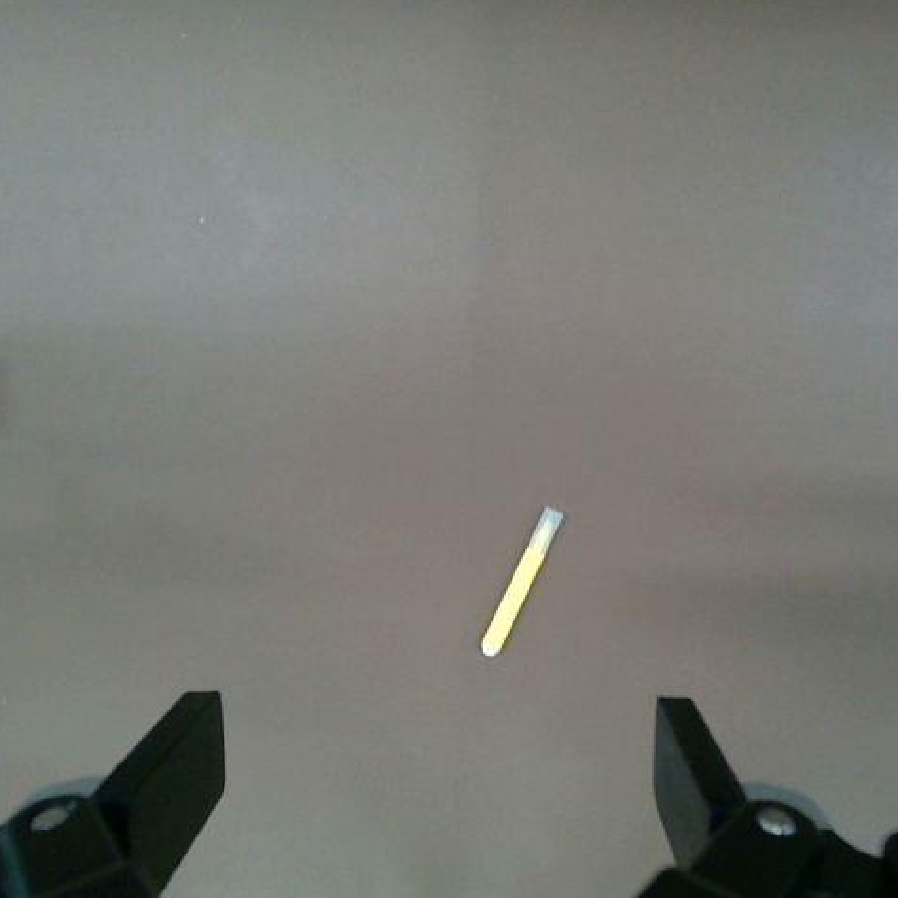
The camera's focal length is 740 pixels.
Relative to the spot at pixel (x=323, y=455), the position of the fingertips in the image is lower.
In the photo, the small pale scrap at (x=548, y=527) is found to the right of the gripper.
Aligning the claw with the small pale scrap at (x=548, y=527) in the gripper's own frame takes 2 inches to the right and 2 inches down.
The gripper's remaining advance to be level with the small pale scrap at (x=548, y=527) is 16 inches.
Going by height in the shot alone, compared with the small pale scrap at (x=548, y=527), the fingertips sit lower.
